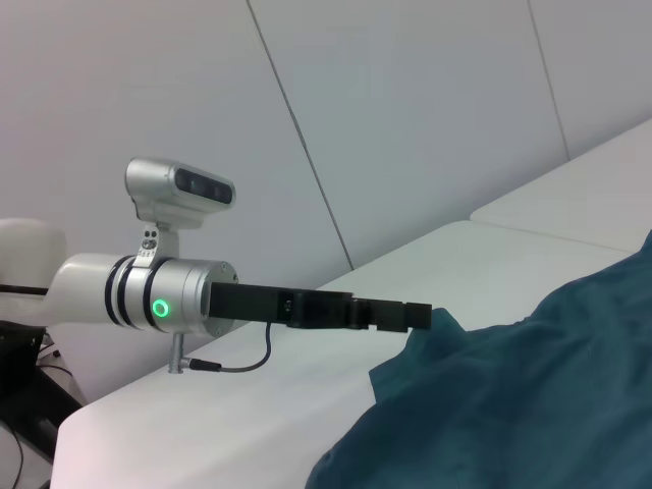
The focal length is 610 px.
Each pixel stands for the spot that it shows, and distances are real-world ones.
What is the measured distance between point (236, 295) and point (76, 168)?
0.43 metres

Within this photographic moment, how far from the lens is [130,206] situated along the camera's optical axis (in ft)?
2.61

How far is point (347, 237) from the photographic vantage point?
90.2cm

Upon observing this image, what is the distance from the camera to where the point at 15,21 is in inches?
28.00

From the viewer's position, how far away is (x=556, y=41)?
0.93 metres

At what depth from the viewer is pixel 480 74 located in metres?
0.91

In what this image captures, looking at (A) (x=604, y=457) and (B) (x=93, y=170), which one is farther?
(B) (x=93, y=170)

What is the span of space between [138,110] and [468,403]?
1.809 feet

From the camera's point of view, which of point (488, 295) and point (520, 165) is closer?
point (488, 295)

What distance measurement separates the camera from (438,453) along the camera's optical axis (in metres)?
0.41

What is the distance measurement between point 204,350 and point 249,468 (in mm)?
318

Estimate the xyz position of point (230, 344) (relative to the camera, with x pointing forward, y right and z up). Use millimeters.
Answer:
(791, -129, -125)

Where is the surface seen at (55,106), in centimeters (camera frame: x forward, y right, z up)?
(74.3, -32.9, 16.8)

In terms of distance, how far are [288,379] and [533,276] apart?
27.2 cm

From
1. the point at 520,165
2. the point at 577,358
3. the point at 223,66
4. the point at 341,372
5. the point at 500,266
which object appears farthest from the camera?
the point at 520,165

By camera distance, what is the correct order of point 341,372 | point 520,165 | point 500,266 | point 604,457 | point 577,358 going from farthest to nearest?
point 520,165
point 500,266
point 341,372
point 577,358
point 604,457

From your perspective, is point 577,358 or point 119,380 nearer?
point 577,358

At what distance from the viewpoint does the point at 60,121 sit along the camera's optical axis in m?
0.75

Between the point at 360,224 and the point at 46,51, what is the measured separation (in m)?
0.46

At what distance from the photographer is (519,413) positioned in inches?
16.84

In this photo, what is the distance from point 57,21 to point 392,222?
0.51m

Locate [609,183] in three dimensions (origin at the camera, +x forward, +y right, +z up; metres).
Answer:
(0.792, 0.353, 0.081)

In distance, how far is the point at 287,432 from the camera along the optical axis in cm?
53.9
